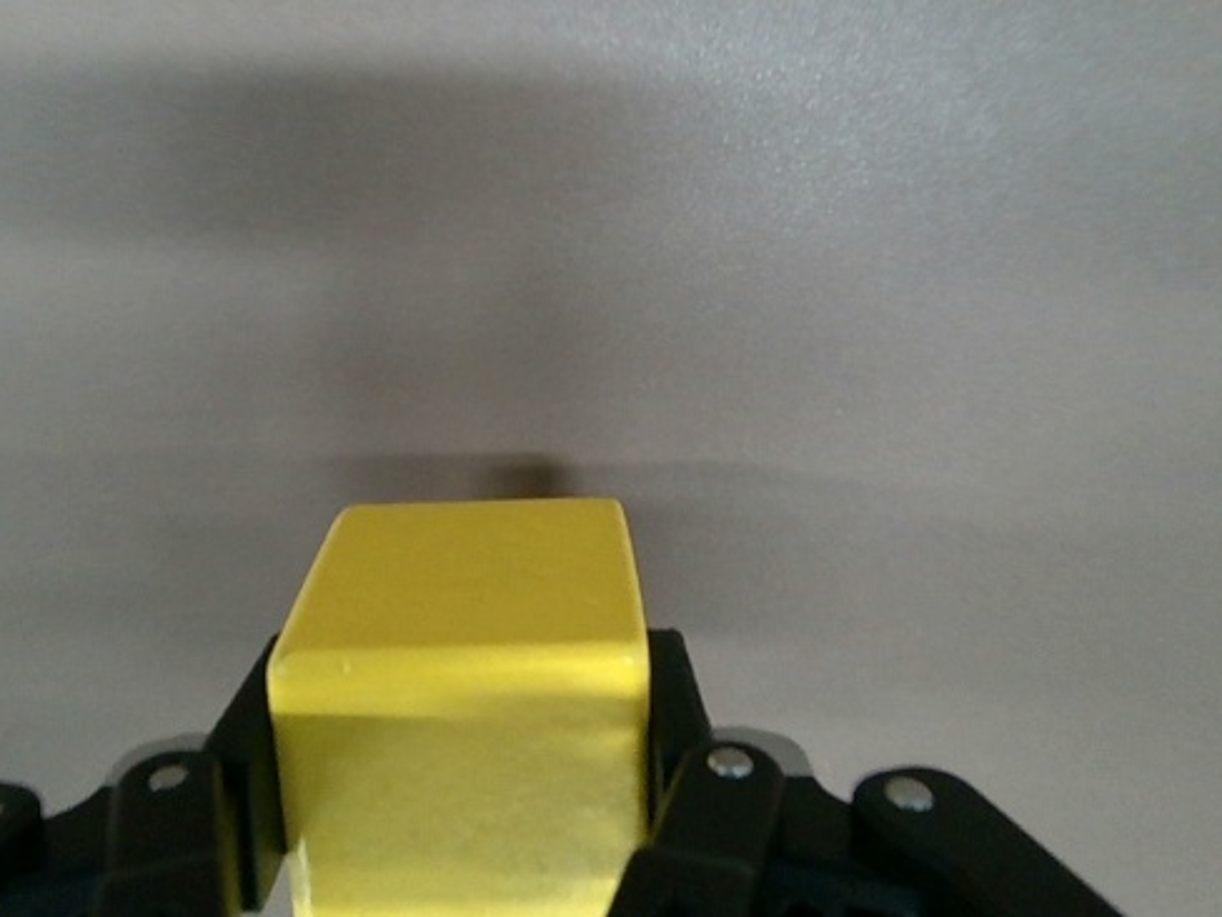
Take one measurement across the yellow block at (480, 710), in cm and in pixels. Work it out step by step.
Actual size ≈ 4.8 cm
Endpoints: (271, 710), (647, 710)
Size in pixels = 647 - 271 = 376 px
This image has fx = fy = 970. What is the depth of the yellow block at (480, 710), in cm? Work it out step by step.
Depth = focal length × actual size / size in pixels = 970 × 4.8 / 376 = 12.4 cm
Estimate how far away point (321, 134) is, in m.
0.182
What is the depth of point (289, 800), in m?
0.127
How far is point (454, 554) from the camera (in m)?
0.149
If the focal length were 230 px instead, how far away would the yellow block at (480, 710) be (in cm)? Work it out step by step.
Depth = focal length × actual size / size in pixels = 230 × 4.8 / 376 = 2.9 cm
